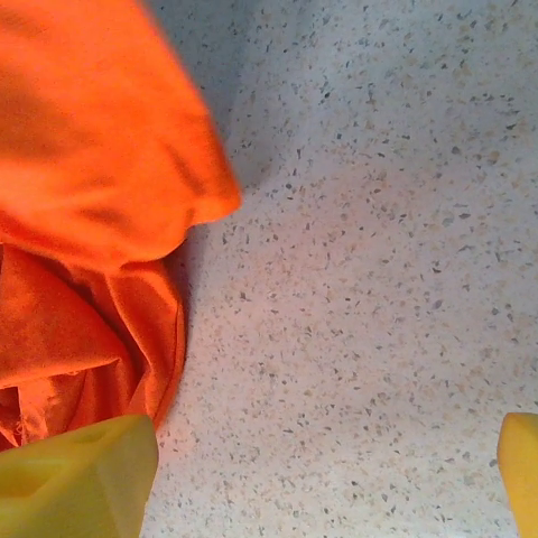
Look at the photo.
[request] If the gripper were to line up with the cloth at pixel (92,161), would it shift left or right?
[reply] left
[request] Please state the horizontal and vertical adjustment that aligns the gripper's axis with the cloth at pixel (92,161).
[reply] left: 0.089 m and up: 0.037 m
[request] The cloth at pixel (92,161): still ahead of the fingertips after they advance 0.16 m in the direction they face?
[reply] no
